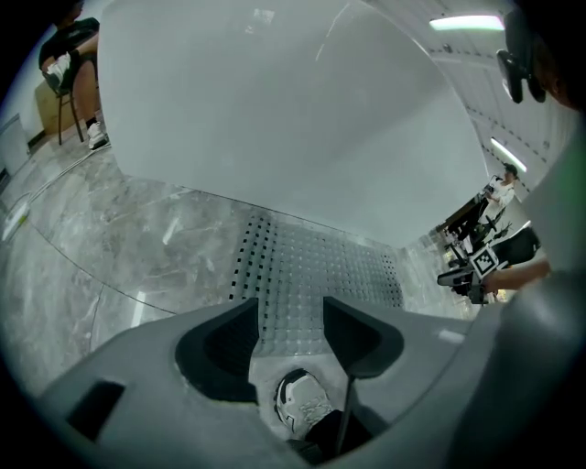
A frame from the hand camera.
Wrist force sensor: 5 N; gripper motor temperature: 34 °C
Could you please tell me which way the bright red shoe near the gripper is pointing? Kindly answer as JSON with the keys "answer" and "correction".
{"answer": "The shoe's toe points away from the gripper, toward the upper left", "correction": "The shoe is not bright red; it is mostly white or light grey with black parts"}

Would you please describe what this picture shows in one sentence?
A wide-angle view from a gripper looks down on a grey marbled floor with a dotted mat and a large pale panel, with people at the left and right sides of the room.

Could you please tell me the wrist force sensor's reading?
5 N

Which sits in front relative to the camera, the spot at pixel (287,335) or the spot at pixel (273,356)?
the spot at pixel (273,356)

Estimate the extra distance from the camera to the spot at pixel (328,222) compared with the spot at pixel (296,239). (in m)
0.077 metres

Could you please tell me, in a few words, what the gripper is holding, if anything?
Nothing; the jaws are empty.

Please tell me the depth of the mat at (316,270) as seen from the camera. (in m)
0.391 metres

